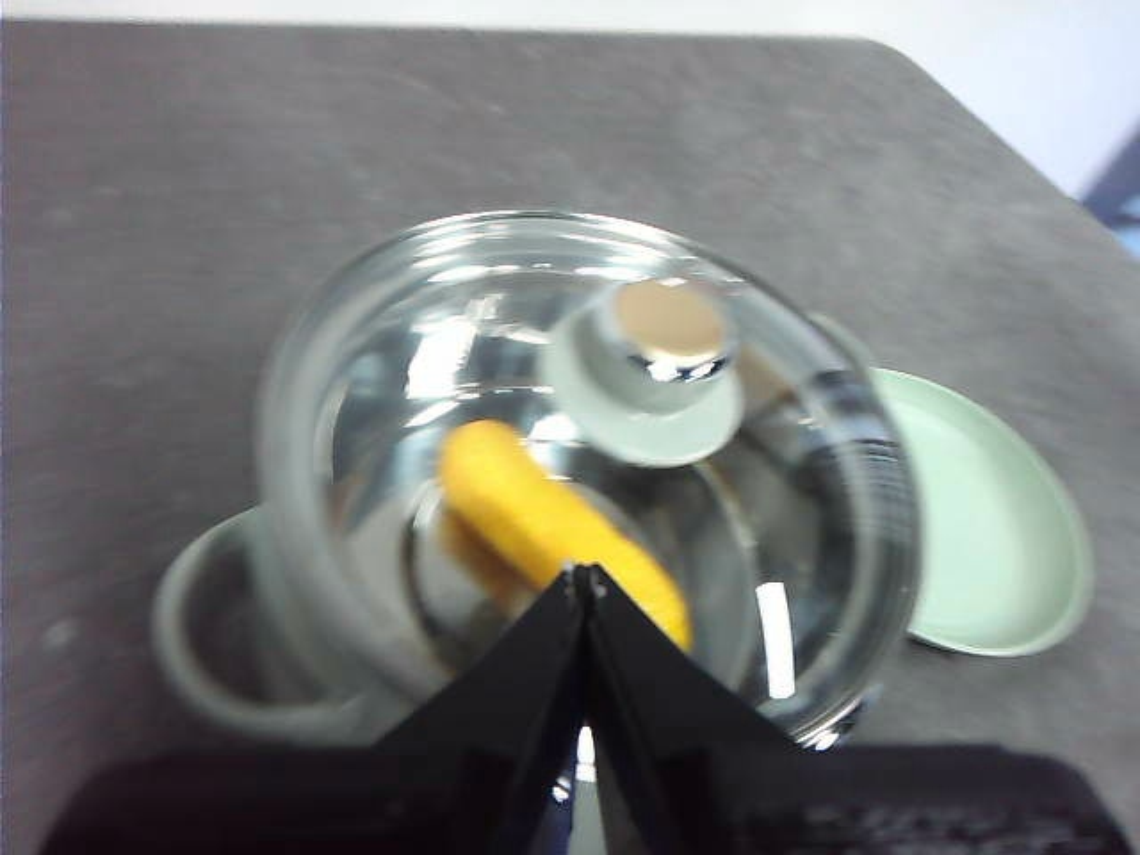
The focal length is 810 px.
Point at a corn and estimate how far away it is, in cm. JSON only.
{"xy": [535, 524], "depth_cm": 31.1}
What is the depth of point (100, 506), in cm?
37.6
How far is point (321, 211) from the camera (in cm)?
54.1
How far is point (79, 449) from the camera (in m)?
0.391
